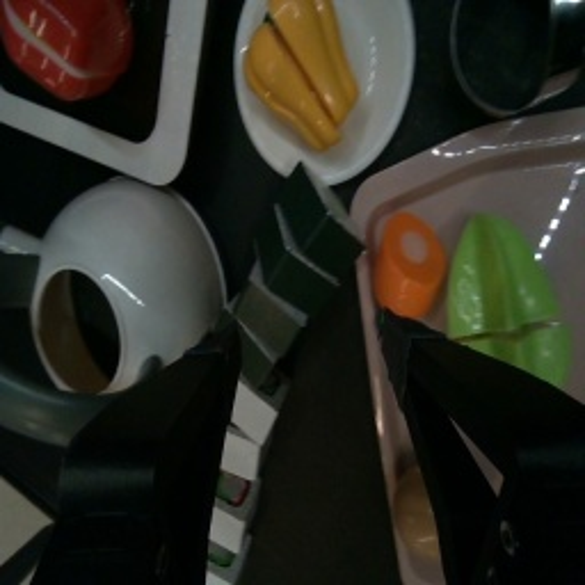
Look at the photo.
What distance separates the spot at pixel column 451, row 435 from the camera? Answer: 4.5 in.
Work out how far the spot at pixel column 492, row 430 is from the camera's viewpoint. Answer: Its depth is about 3.0 in.
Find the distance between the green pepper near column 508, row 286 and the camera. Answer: Around 7.4 in.
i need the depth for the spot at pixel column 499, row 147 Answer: It's about 7.5 in away.
